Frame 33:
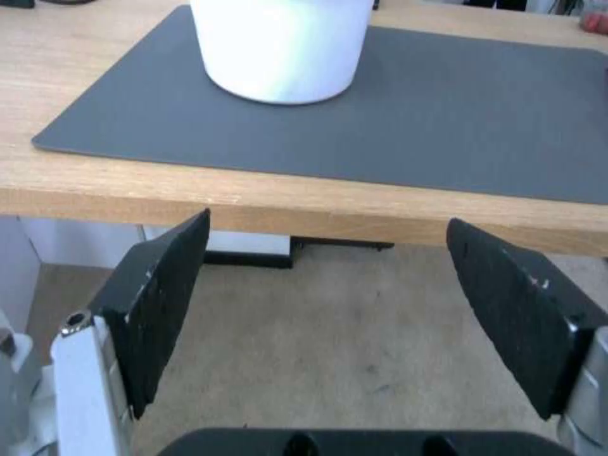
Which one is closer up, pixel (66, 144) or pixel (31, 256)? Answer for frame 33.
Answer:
pixel (66, 144)
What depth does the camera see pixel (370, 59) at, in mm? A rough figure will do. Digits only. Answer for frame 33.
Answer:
452
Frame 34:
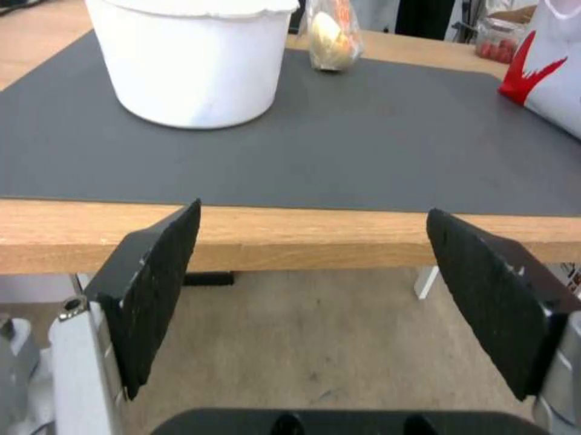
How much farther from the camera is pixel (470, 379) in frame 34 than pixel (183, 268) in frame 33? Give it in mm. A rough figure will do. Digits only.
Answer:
970
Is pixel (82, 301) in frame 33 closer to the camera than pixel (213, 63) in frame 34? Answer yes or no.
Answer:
no
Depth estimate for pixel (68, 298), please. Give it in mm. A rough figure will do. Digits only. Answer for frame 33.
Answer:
1134
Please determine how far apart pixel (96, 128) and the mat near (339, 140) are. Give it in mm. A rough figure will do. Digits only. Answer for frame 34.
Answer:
250
